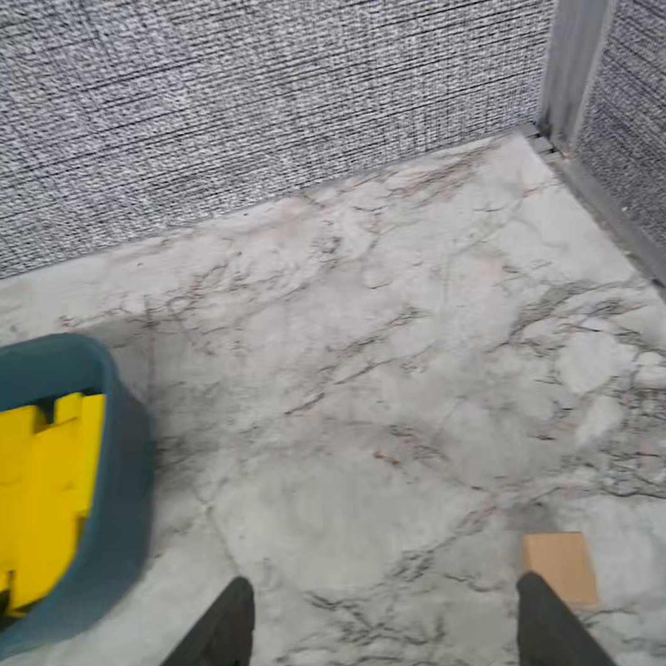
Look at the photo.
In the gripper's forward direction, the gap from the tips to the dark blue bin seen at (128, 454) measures 134 millimeters.
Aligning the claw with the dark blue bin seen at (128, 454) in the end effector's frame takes 152 millimeters to the left and 66 millimeters down.
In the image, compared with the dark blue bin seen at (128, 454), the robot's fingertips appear lower.
